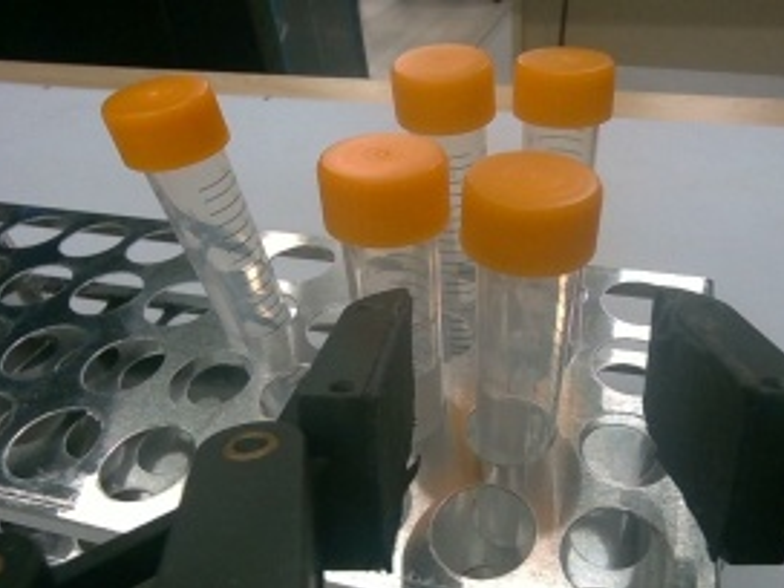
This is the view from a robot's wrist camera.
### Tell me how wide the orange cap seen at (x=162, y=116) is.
0.8 inches.

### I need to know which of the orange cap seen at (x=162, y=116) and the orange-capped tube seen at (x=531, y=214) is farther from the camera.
The orange cap.

